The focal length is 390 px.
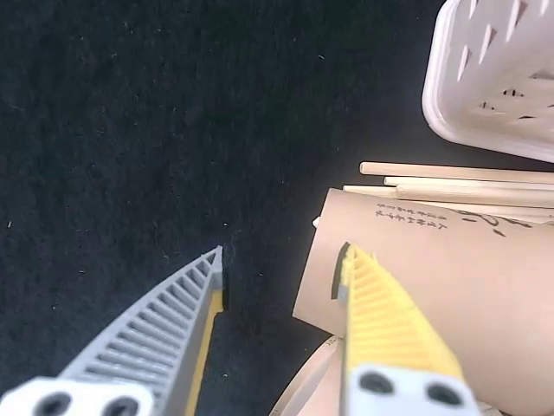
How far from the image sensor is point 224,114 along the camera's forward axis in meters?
0.18

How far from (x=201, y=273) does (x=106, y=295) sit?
0.299ft

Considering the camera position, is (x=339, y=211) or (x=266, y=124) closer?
(x=339, y=211)

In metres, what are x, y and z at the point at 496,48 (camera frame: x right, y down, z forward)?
(0.077, -0.051, 0.132)

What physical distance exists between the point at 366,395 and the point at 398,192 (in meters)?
0.12

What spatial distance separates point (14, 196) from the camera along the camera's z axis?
0.603 feet

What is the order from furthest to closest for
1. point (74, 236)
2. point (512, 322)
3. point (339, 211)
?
point (74, 236), point (339, 211), point (512, 322)

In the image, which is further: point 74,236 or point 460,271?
point 74,236

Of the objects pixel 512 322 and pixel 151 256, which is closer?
pixel 512 322

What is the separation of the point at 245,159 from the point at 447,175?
0.306ft

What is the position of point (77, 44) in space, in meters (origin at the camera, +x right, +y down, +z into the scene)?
(-0.088, -0.073, 0.184)

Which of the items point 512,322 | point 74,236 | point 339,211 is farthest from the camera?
point 74,236

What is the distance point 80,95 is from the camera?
18.4cm

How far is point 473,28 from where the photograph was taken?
0.506 feet

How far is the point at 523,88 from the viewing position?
13.6cm

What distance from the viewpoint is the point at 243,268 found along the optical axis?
18.5 centimetres

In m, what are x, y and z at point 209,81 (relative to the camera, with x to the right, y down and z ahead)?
(-0.027, -0.057, 0.184)

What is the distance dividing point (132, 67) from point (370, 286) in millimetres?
146

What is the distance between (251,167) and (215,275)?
78mm

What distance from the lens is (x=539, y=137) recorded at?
0.17m

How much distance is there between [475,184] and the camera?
0.18 metres

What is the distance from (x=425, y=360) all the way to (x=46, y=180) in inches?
6.87

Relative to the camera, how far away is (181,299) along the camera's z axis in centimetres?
10.4
